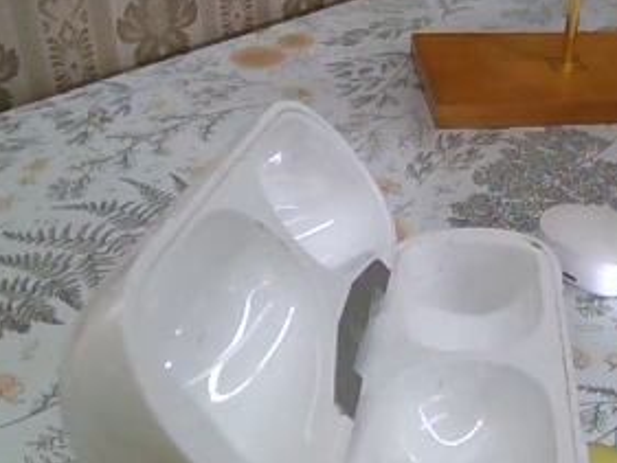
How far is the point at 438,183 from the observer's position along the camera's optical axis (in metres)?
0.51

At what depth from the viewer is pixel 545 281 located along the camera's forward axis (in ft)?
0.29

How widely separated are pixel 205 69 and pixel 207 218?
1.915ft

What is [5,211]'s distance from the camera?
49.4cm

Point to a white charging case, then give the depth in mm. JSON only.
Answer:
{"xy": [462, 459], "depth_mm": 66}

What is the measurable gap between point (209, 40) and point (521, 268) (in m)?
0.63

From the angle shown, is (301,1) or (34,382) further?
(301,1)

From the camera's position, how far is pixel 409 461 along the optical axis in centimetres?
6.7

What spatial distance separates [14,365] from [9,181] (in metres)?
0.16

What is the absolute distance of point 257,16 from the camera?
71.5cm

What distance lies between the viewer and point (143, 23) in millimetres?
648

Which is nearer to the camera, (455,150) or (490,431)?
(490,431)

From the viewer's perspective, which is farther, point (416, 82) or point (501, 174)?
point (416, 82)

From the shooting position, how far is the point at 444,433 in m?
0.07

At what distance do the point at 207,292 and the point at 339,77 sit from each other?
574 millimetres

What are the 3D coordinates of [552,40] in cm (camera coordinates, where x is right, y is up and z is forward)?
(18.7, 14.7, 63.5)

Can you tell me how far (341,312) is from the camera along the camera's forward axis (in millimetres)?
80

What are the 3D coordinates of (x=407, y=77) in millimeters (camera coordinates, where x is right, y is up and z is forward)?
(73, 113, 623)
